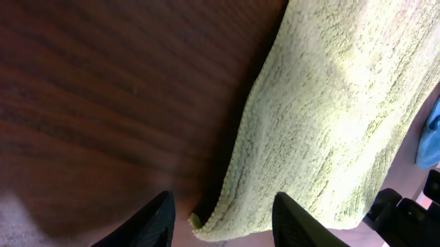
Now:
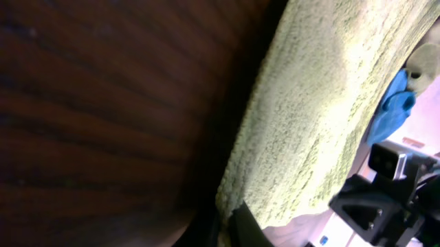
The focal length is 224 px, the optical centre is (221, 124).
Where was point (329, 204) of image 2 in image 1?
[361, 220]
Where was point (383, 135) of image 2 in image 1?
[436, 157]
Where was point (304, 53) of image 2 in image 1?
[301, 79]
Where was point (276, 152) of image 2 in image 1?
[283, 155]
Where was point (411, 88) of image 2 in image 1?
out of view
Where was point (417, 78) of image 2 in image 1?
out of view
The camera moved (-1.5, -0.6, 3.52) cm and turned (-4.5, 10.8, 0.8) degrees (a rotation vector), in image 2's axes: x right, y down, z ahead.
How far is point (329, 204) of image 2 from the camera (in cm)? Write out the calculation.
Match in image 1: (361, 220)
Lens distortion: small
Without the rotation = (361, 220) rotated by (4.5, -10.8, -0.8) degrees = (306, 191)
Disparity in x = 306 - 329 = -23 px
Pixels from centre = 306 - 221 = 85 px
Depth = (focal length * move right - pixels from centre * move ahead) / disparity = (224 * (-1.5) - 85 * 3.52) / (-23) = (-336 - 299.2) / (-23) = -635.2 / (-23) = 27.6 cm
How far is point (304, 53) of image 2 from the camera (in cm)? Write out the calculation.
Match in image 1: (301, 79)
Lens distortion: small
Without the rotation = (301, 79) rotated by (4.5, -10.8, -0.8) degrees = (256, 62)
Disparity in x = 256 - 304 = -48 px
Pixels from centre = 256 - 221 = 35 px
Depth = (focal length * move right - pixels from centre * move ahead) / disparity = (224 * (-1.5) - 35 * 3.52) / (-48) = (-336 - 123.2) / (-48) = -459.2 / (-48) = 9.6 cm
